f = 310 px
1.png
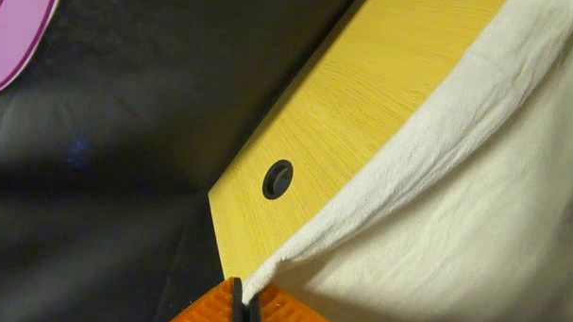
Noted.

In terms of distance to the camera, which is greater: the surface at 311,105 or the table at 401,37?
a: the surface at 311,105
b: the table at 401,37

a

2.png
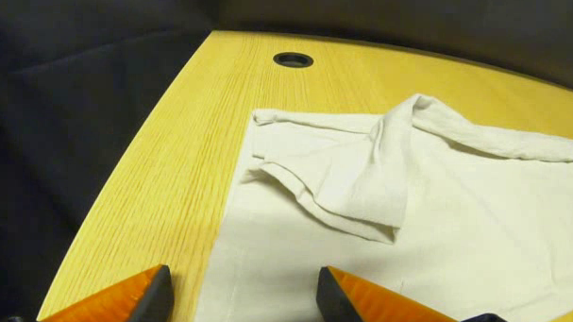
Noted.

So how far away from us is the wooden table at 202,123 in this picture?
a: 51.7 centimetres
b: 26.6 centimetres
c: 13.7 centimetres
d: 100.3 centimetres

b

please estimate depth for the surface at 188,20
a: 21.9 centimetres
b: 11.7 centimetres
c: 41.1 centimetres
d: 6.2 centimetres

c

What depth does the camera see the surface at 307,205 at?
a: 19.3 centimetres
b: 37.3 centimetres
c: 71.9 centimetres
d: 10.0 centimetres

a

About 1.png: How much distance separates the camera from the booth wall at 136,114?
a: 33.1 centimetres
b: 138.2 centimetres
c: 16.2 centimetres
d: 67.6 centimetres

a

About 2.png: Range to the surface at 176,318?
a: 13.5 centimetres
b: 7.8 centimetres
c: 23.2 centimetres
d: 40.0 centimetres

a

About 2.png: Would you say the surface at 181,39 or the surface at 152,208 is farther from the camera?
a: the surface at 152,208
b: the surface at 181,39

b

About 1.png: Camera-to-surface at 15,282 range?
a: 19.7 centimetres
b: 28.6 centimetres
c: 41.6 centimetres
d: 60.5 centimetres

b

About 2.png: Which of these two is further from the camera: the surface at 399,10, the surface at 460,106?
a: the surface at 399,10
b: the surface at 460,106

a

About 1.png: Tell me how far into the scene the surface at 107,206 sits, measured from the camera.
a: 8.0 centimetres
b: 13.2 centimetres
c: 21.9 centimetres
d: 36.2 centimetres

d

